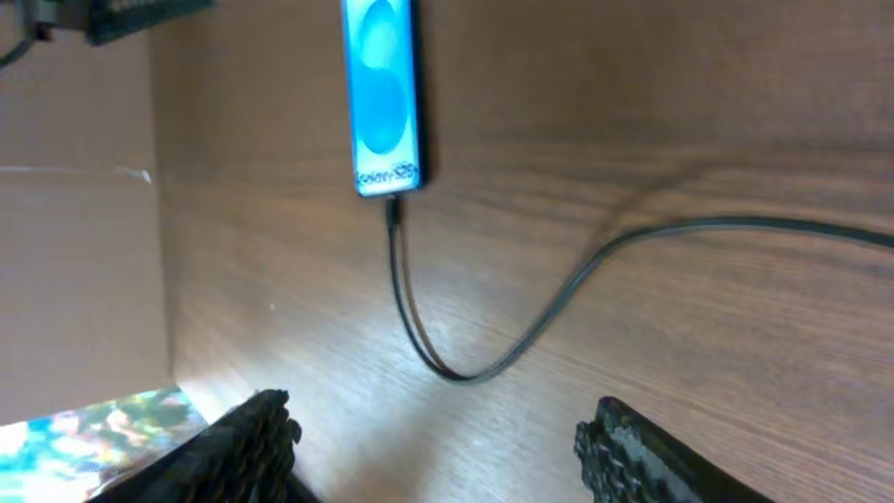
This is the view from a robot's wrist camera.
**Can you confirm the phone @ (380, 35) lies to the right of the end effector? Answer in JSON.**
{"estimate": false}

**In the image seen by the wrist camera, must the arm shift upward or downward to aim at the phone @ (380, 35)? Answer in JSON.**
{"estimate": "up"}

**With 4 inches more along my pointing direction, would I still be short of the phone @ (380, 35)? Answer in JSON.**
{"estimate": true}

